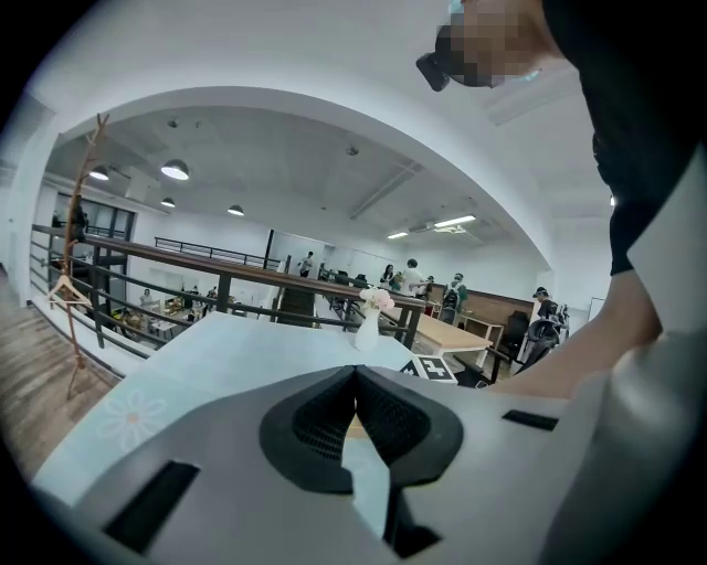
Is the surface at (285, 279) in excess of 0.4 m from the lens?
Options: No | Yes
Yes
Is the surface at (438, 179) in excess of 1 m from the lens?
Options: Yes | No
Yes
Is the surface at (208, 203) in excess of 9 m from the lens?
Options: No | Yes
No
